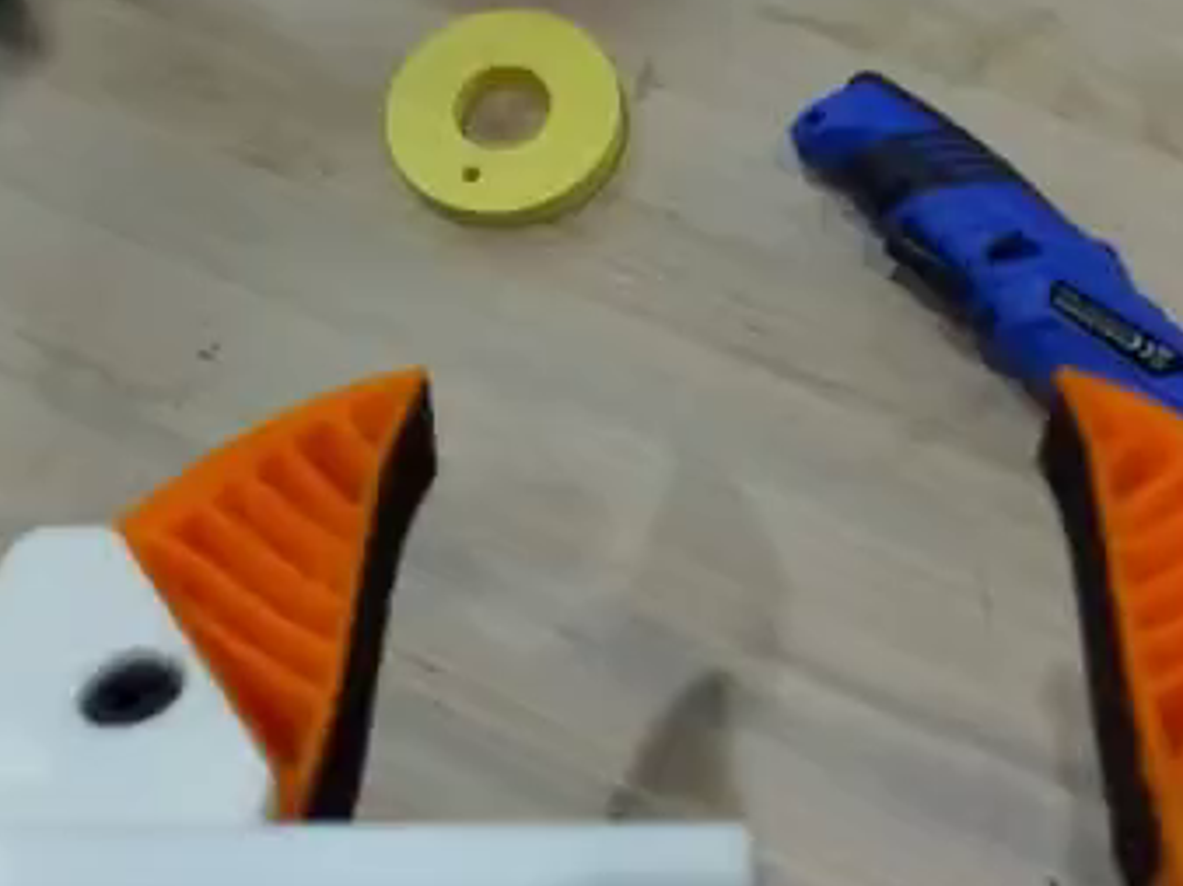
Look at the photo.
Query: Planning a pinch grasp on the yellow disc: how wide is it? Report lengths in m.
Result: approximately 0.090 meters
